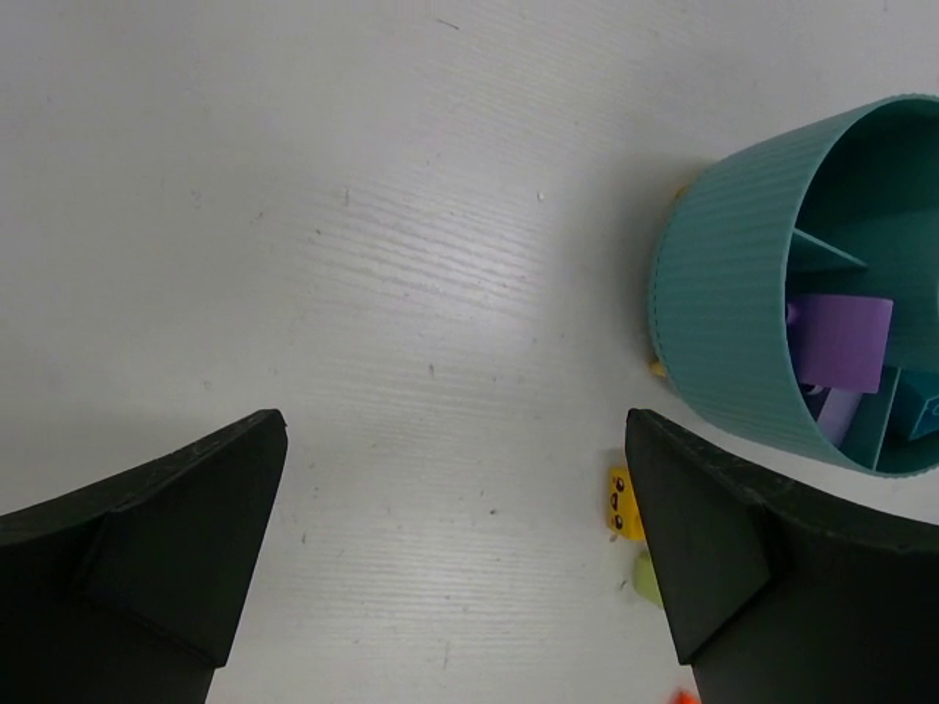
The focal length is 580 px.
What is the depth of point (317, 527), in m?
0.238
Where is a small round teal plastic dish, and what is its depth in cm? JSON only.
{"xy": [826, 206], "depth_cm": 27.3}
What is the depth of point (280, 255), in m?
0.225
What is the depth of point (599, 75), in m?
0.270
